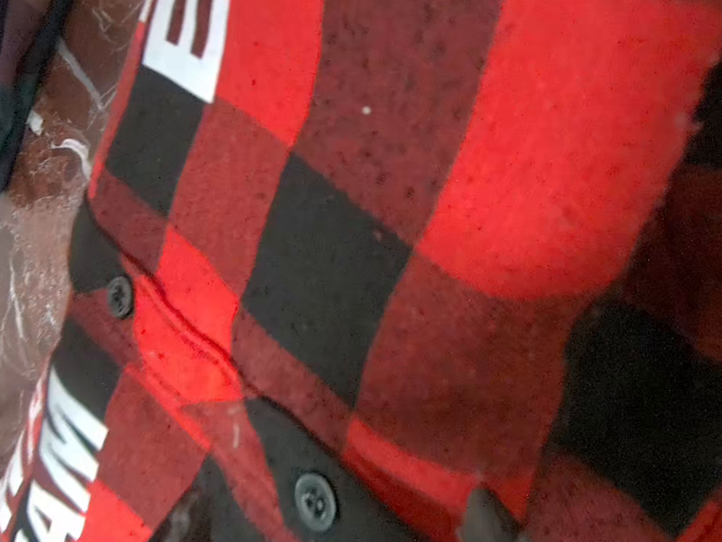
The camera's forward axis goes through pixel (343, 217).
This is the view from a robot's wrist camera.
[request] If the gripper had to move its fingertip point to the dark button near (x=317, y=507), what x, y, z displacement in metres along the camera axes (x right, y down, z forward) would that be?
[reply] [-0.002, 0.009, 0.018]
